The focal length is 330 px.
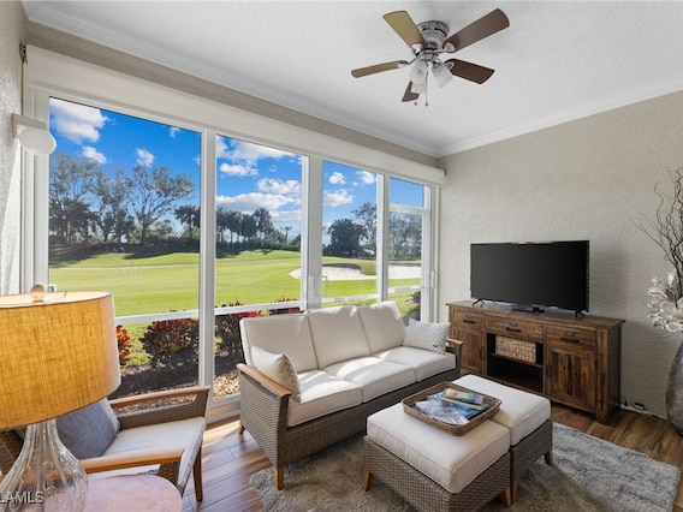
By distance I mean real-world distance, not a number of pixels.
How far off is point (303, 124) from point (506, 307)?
299 centimetres

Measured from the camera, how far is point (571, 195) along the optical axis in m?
3.41

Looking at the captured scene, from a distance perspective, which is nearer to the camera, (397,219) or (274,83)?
(274,83)

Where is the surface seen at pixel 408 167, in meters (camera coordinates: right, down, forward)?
(0.85, -1.12, 4.18)

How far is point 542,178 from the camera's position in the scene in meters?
3.63

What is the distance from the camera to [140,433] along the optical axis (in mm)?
1765

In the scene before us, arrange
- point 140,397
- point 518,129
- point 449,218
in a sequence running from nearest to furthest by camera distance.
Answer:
point 140,397 < point 518,129 < point 449,218

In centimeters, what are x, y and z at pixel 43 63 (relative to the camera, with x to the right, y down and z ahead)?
(-183, -119, 207)

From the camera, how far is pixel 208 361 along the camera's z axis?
9.25 ft

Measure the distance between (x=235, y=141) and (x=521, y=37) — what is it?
2.35m

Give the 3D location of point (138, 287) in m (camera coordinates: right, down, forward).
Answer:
(-1.55, 0.24, 2.56)

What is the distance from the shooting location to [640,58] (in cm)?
245

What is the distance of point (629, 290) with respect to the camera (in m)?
3.01

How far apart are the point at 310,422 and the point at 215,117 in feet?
7.98

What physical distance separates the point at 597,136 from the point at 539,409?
109 inches

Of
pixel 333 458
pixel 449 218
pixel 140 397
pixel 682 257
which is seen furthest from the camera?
pixel 449 218

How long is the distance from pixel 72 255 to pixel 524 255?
392 centimetres

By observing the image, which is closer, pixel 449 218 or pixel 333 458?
pixel 333 458

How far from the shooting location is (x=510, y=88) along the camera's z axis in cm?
294

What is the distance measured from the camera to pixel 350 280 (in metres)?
3.87

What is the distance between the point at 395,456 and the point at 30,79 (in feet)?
10.1

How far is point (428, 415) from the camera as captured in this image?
1861 millimetres

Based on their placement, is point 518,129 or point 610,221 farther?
point 518,129
